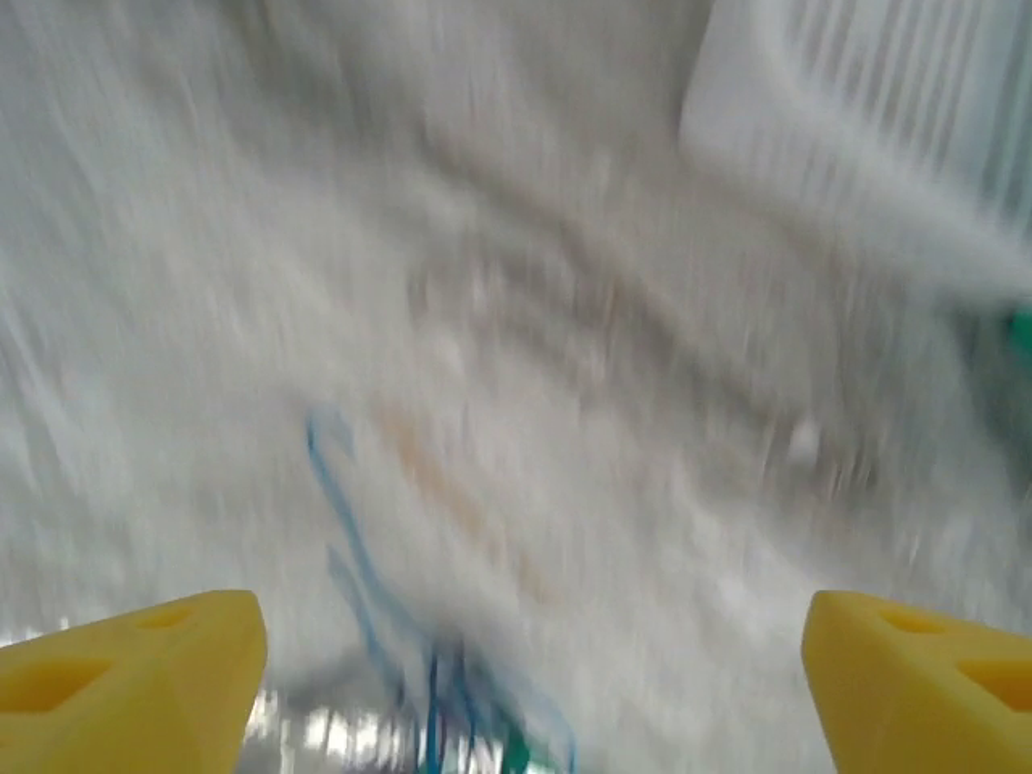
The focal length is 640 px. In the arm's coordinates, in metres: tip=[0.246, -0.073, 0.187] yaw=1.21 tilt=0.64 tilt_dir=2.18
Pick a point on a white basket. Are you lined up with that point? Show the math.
White basket: pixel (876, 113)
Where the gripper would land if it went straight down: (362, 504)
Gap right in the picture ~ 0.280 m
Gap up in the picture ~ 0.209 m
Picture right, in the arm's axes = (cos(yaw), sin(yaw)) = (cos(1.21), sin(1.21)) = (0.353, 0.936)
Picture up, in the arm's axes = (-sin(yaw), cos(yaw)) = (-0.936, 0.353)
Move = gap right * picture right + gap up * picture up = 0.280 * (0.353, 0.936) + 0.209 * (-0.936, 0.353) = (-0.097, 0.336) m
New position = tip + move = (0.246, -0.073) + (-0.097, 0.336) = (0.149, 0.263) m
Distance to move = sqrt((-0.097)**2 + 0.336**2) = 0.350 m
Lined up (within 0.02 m)? 0.350 >= 0.02, so no
